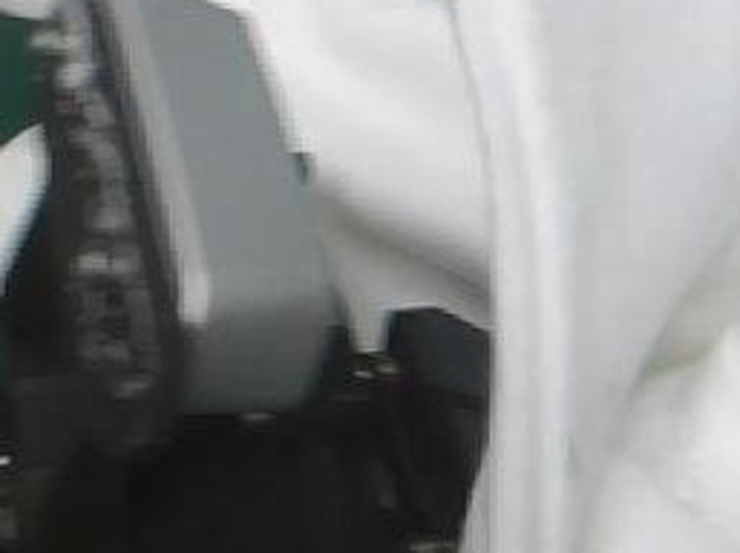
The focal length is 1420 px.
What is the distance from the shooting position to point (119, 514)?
22.8cm

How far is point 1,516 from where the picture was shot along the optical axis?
0.237 meters

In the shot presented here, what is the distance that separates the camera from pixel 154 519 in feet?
0.760

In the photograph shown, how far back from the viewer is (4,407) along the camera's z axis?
247 mm
